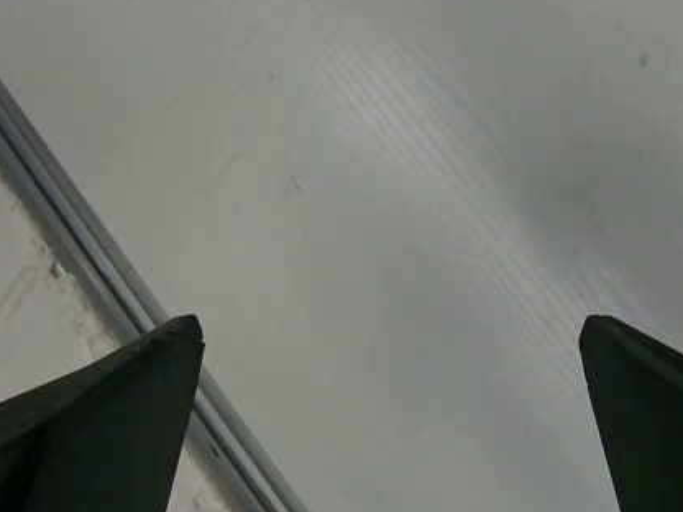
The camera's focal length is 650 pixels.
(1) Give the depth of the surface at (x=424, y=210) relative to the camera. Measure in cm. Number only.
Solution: 29.0
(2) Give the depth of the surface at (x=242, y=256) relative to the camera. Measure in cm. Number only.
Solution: 34.4
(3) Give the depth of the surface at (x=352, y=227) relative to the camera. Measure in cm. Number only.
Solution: 30.9
